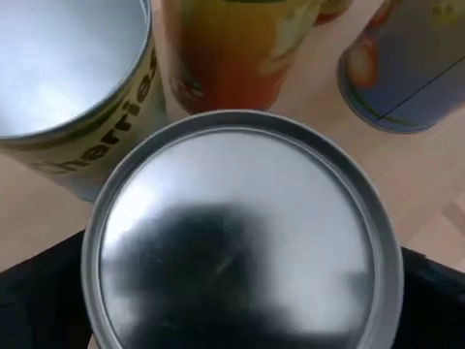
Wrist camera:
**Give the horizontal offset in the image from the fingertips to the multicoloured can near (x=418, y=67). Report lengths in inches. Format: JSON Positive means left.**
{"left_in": -3.4}

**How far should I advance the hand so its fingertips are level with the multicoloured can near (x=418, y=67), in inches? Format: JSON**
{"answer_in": 1.7}

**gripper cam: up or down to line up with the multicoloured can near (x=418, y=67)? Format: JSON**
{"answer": "up"}

